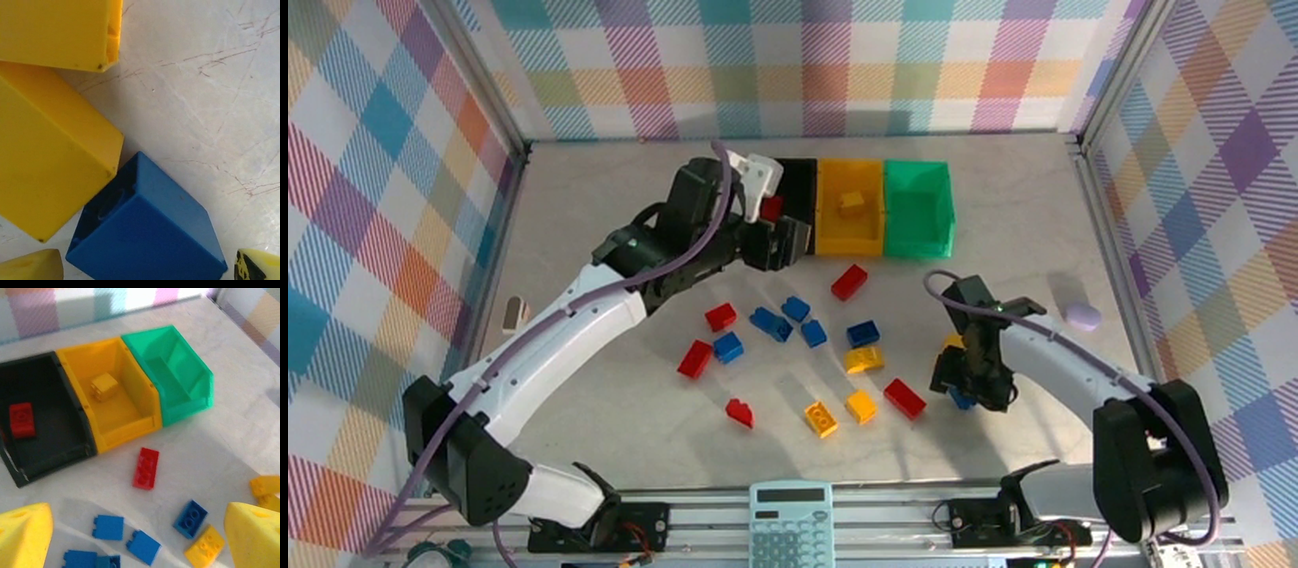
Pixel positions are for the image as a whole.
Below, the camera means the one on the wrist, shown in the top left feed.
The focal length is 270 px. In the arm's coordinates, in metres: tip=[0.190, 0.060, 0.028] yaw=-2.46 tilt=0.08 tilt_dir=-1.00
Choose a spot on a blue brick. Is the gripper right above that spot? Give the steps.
Blue brick: at (147, 260)
Where the gripper would land: (148, 262)
Error right in the picture ≈ -0.001 m
Error up in the picture ≈ 0.011 m
Picture right, in the arm's axes = (cos(yaw), sin(yaw)) = (cos(-2.46), sin(-2.46)) = (-0.777, -0.630)
Picture up, in the arm's axes = (-sin(yaw), cos(yaw)) = (0.630, -0.777)
Move = error right * picture right + error up * picture up = -0.001 * (-0.777, -0.630) + 0.011 * (0.630, -0.777) = (0.008, -0.008) m
Target = tip + move = (0.190, 0.060) + (0.008, -0.008) = (0.198, 0.052) m
Length of the move = sqrt(0.008^2 + (-0.008)^2) = 0.011 m
Lined up (within 0.02 m)? 0.011 < 0.02, so yes
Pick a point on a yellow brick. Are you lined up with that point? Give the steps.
Yellow brick: at (26, 148)
Where the gripper would land: (148, 262)
Error right in the picture ≈ -0.029 m
Error up in the picture ≈ 0.047 m
Picture right, in the arm's axes = (cos(yaw), sin(yaw)) = (cos(-2.46), sin(-2.46)) = (-0.777, -0.630)
Picture up, in the arm's axes = (-sin(yaw), cos(yaw)) = (0.630, -0.777)
Move = error right * picture right + error up * picture up = -0.029 * (-0.777, -0.630) + 0.047 * (0.630, -0.777) = (0.052, -0.018) m
Target = tip + move = (0.190, 0.060) + (0.052, -0.018) = (0.242, 0.042) m
Length of the move = sqrt(0.052^2 + (-0.018)^2) = 0.055 m
Lined up (within 0.02 m)? 0.055 >= 0.02, so no
